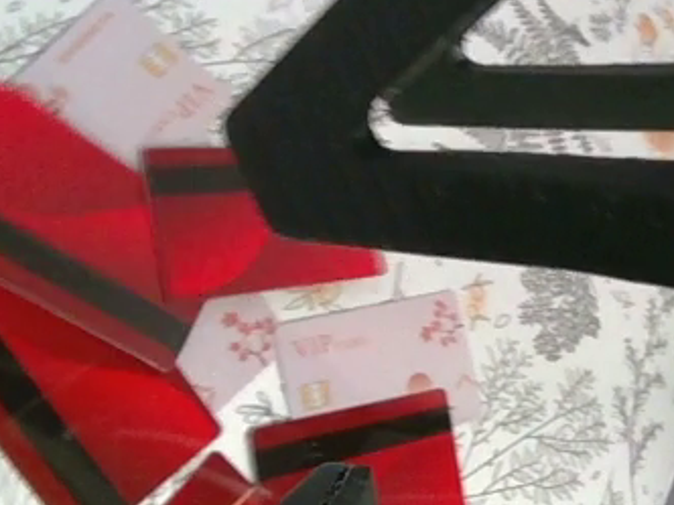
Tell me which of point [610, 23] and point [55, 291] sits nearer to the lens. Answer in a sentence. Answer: Of point [610, 23] and point [55, 291], the camera is closer to point [55, 291].
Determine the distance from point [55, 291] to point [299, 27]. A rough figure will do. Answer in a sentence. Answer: The vector from point [55, 291] to point [299, 27] has a length of 0.14 m.
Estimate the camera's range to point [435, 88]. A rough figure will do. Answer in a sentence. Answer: As far as I can tell, point [435, 88] is 0.14 m from the camera.
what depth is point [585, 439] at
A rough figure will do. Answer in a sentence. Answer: Measured from the camera, point [585, 439] is 0.39 m away.
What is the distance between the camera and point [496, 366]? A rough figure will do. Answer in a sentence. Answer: Point [496, 366] is at a depth of 0.37 m.
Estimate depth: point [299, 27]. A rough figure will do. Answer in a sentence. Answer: The distance between the lens and point [299, 27] is 0.36 m.
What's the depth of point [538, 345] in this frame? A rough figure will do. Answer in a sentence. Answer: From the lens, point [538, 345] is about 0.39 m away.
